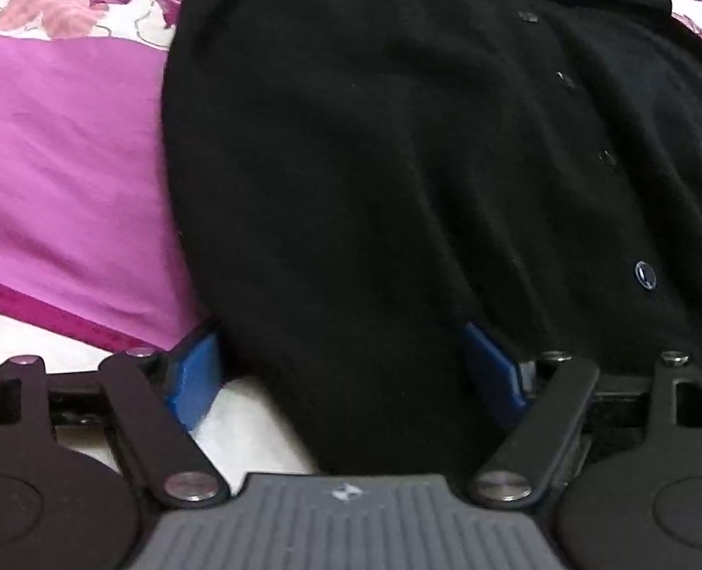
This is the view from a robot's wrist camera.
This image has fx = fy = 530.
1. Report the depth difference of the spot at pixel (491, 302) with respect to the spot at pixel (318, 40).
-1.8 inches
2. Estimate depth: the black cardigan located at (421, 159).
7.2 inches
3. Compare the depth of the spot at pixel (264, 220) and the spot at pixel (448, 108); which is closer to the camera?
the spot at pixel (264, 220)
